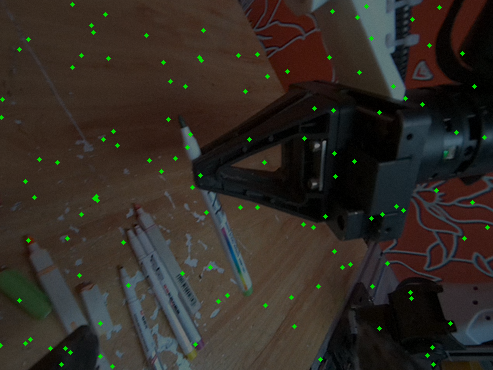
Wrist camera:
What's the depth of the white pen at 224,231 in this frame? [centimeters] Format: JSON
{"result_cm": 17.3}

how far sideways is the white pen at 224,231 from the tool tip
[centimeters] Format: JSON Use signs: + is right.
{"right_cm": 0.3}

